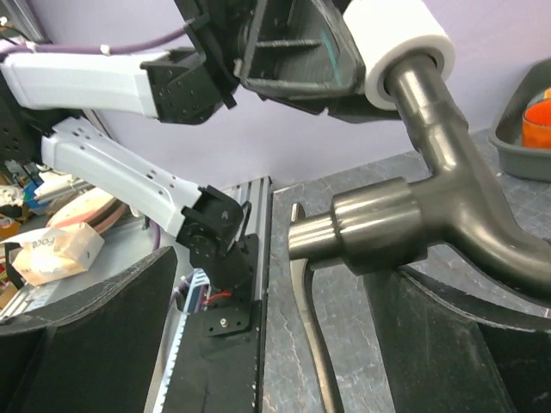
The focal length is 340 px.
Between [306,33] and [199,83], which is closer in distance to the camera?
[306,33]

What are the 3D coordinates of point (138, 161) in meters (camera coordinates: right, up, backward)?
(-0.172, 0.058, -0.424)

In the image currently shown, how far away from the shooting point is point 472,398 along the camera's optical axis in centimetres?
7.1

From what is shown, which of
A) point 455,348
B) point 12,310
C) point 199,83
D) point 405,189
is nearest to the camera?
point 455,348

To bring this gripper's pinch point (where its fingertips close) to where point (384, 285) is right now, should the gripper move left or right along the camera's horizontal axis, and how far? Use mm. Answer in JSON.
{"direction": "right", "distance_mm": 42}

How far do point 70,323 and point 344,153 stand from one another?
709 millimetres

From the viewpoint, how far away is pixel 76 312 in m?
0.079

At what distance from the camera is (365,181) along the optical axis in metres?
0.622

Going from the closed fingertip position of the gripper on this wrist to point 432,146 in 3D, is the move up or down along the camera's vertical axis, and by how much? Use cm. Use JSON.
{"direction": "up", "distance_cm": 4.2}

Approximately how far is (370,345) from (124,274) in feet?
1.064

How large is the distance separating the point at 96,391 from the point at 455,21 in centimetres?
73.6

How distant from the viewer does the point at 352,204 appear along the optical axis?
0.116 meters

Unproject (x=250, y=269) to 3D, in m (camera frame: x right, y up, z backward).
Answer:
(-0.036, -0.095, -0.510)

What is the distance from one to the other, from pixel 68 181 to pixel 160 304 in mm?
1298

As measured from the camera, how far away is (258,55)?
192 mm

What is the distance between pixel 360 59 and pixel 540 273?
0.328 feet

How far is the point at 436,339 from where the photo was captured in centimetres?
8.4

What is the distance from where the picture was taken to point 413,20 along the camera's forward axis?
0.132m

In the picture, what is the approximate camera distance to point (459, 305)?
8.3 centimetres

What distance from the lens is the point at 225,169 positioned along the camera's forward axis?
0.772 meters

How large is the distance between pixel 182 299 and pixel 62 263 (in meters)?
0.332

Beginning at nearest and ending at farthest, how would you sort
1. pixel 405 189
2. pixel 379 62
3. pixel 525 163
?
pixel 405 189, pixel 379 62, pixel 525 163

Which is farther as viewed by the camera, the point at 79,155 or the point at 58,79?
the point at 79,155

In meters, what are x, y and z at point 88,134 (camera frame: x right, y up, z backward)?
(-0.230, 0.090, -0.414)

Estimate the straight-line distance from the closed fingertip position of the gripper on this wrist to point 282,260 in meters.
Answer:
0.385

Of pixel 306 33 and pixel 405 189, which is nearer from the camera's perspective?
pixel 405 189

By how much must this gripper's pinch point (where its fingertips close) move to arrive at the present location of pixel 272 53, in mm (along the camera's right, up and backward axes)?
(1, 108, -42)
